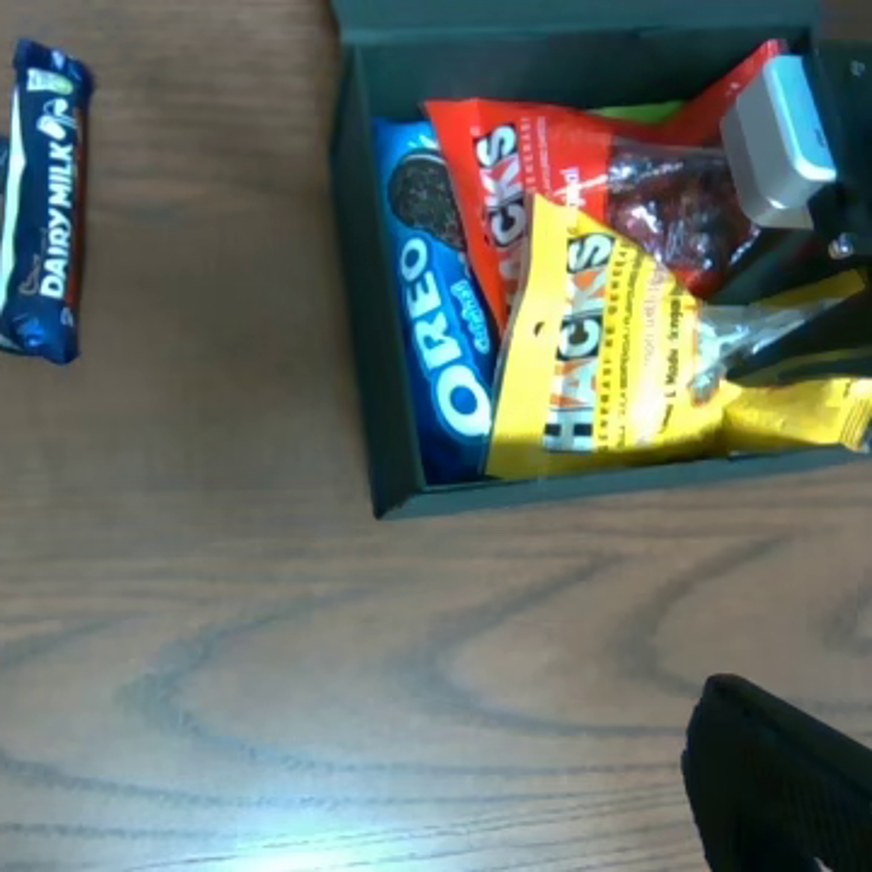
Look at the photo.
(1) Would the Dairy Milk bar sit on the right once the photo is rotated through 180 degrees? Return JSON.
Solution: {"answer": "yes"}
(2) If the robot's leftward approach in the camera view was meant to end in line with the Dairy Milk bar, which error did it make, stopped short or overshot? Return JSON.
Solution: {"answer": "stopped short"}
